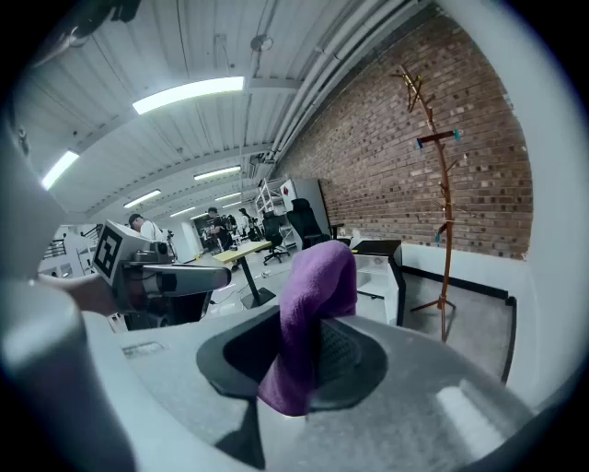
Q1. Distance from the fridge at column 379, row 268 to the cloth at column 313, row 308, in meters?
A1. About 1.41m.

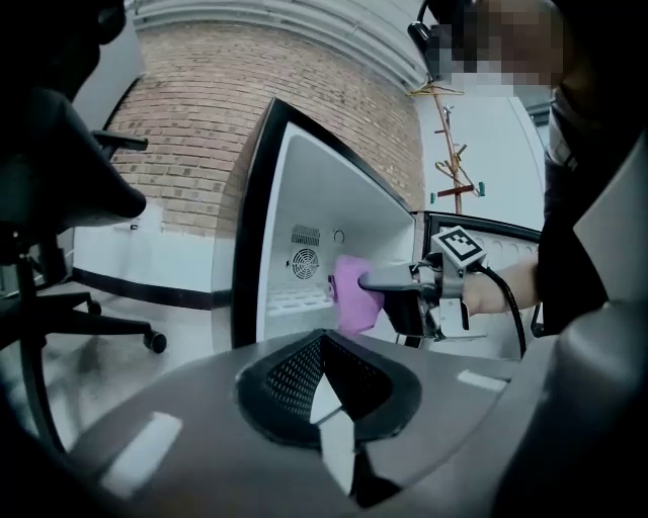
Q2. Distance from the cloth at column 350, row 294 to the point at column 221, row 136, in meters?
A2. About 0.99m.

